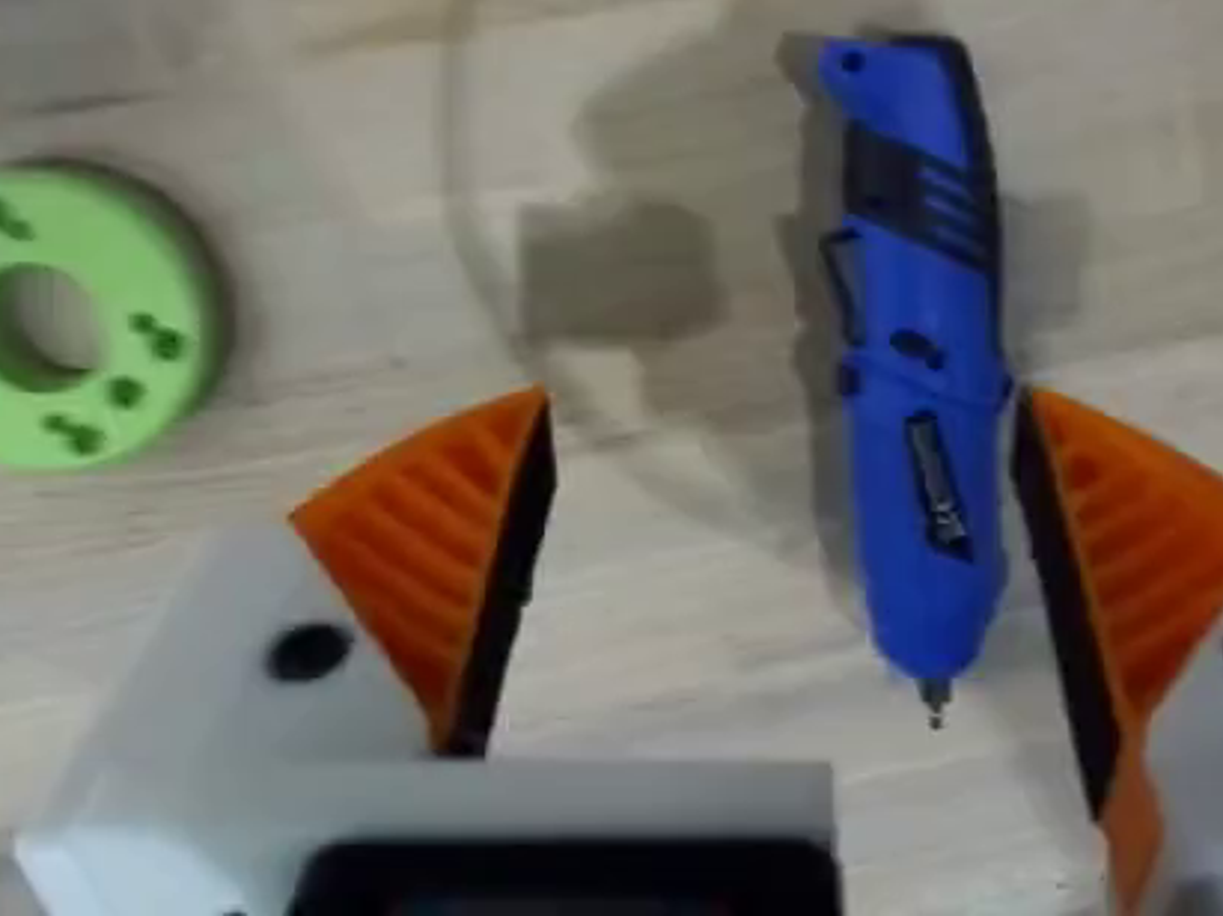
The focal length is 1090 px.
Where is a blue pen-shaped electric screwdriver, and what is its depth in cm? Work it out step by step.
Location: (915, 251)
Opposite edges: (840, 385), (1007, 378)
Apparent span = √((1007 − 840)² + (385 − 378)²) = 167 px
Physical span ≈ 5.0 cm
Depth = focal length × physical span / apparent span = 1090 × 5.0 / 167 = 32.6 cm
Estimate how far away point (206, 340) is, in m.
0.318
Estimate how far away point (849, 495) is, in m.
0.369
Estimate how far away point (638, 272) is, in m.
0.341
